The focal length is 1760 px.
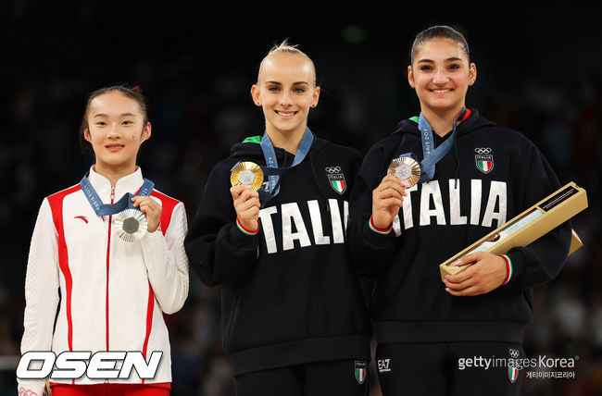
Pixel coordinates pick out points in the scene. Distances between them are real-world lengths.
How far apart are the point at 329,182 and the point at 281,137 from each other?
29 cm

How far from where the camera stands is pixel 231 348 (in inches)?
260

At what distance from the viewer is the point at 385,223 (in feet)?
20.8

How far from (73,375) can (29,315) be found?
42cm

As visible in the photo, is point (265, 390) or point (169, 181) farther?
point (169, 181)

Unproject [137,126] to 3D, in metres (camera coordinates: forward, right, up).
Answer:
(6.84, -0.64, 0.28)

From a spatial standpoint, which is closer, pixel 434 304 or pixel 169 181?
pixel 434 304

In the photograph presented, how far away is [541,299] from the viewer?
15727 millimetres

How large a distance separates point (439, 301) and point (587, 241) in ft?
33.8

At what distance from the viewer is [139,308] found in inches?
254

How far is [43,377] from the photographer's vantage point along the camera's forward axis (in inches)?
249

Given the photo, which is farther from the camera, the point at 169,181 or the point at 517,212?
the point at 169,181

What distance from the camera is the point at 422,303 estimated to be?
6422 mm

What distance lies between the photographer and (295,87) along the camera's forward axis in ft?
22.5

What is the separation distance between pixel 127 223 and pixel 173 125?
12.5 metres

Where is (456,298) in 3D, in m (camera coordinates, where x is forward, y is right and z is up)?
(6.41, 0.57, -0.37)

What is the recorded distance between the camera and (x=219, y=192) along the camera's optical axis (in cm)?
679

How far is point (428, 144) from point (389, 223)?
0.52 metres

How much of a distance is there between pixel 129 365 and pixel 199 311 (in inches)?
360

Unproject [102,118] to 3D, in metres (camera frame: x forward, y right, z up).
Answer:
(6.77, -0.77, 0.30)

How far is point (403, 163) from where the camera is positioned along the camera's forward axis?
6.41 metres
